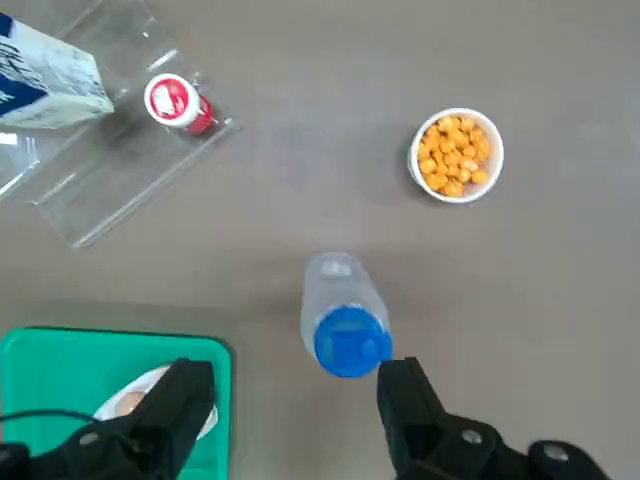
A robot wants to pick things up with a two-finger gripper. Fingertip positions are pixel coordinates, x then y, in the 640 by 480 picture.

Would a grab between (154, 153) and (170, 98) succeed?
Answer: No

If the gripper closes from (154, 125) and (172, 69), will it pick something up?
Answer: Yes

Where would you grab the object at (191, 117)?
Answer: [[165, 134], [195, 77]]

